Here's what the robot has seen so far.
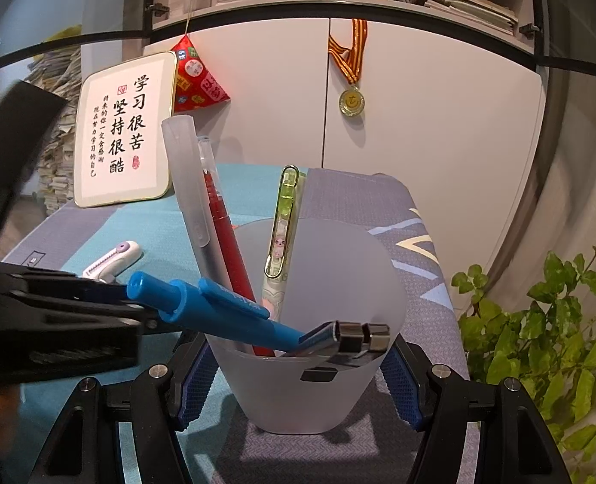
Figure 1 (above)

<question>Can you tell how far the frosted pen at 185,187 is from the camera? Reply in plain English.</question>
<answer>The camera is separated from the frosted pen at 185,187 by 6.8 cm.</answer>
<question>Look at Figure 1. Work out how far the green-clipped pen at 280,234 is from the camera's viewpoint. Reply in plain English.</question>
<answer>Looking through the camera, the green-clipped pen at 280,234 is about 10.6 cm away.</answer>
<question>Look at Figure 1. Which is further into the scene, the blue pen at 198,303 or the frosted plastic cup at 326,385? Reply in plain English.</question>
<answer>Between the blue pen at 198,303 and the frosted plastic cup at 326,385, the more distant from the lens is the frosted plastic cup.</answer>
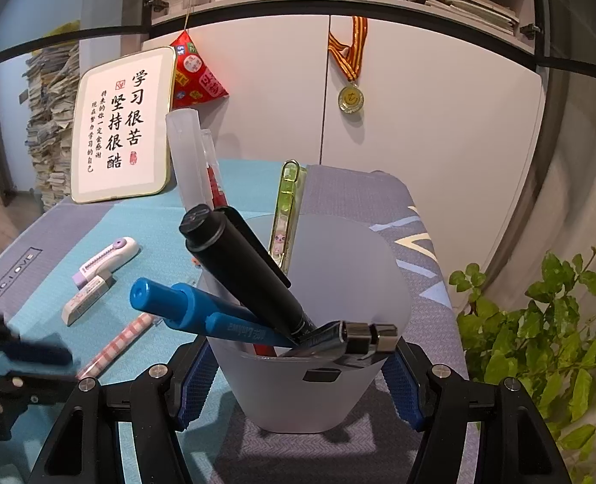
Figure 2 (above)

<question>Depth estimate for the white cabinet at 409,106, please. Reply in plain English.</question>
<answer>Seen from the camera, the white cabinet at 409,106 lies at a depth of 47.9 cm.</answer>
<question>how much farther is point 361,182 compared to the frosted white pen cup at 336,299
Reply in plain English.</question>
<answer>Compared with the frosted white pen cup at 336,299, point 361,182 is farther from the lens by 25.8 cm.</answer>
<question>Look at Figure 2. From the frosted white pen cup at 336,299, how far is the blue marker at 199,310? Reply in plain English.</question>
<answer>Straight-line distance, the frosted white pen cup at 336,299 to the blue marker at 199,310: 8.9 cm.</answer>
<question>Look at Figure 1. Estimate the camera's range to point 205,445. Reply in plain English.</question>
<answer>From the lens, point 205,445 is about 10.5 cm away.</answer>
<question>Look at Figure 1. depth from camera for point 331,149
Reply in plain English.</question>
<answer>The distance between the camera and point 331,149 comes out to 58.0 cm.</answer>
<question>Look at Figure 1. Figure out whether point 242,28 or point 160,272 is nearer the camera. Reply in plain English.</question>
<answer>Of the two, point 160,272 and point 242,28, the one nearest the camera is point 160,272.</answer>
